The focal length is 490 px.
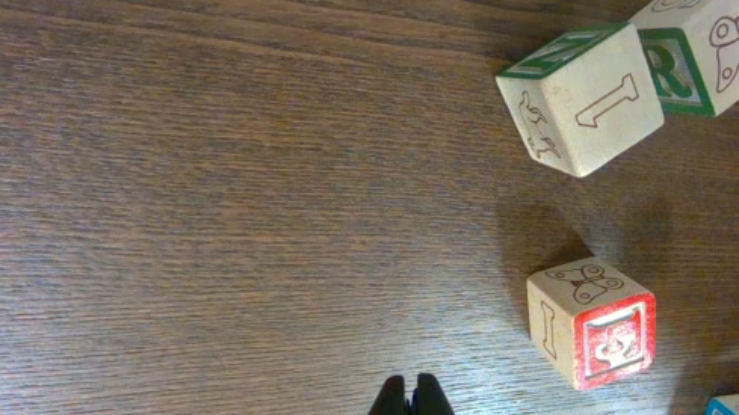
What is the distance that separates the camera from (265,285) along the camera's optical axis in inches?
6.15

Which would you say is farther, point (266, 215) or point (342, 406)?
point (342, 406)

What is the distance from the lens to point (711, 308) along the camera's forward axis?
193mm

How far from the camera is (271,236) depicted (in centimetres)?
15.2

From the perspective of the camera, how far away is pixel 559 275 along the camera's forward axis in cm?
16.6

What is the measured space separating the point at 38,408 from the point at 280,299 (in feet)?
0.257

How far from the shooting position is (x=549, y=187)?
6.44 inches

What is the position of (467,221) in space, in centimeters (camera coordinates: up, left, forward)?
(-0.5, -3.3, 16.2)

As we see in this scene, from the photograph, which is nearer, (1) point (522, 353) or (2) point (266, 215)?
(2) point (266, 215)

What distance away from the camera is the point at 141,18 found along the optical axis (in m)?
0.130

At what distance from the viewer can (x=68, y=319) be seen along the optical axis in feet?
0.487

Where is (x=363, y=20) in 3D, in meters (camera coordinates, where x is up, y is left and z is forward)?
(0.052, 0.001, 0.139)

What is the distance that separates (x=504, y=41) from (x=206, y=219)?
0.103 meters

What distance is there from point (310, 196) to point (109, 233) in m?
0.056

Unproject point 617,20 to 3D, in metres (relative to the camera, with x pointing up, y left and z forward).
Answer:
(0.060, -0.079, 0.151)

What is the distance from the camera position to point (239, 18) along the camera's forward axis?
0.134 metres

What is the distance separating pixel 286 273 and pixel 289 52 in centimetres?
6.6

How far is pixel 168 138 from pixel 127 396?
0.273ft

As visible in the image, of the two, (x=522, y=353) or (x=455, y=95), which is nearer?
(x=455, y=95)

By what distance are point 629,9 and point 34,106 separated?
0.172 metres

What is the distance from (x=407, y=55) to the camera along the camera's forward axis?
0.144 metres
